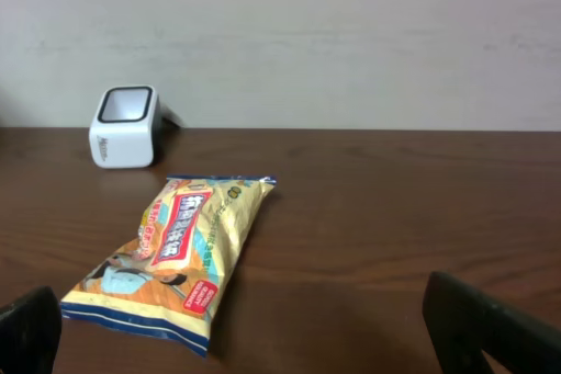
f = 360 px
Query: How far do I need to slide sideways to line up with the snack bag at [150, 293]? Round it. Tell me briefly.
Result: Looks like 6 cm to the left.
Query: What's the along-axis gap between the gripper tips and the snack bag? Round it. Tell me briefly.
Result: Looks like 13 cm.
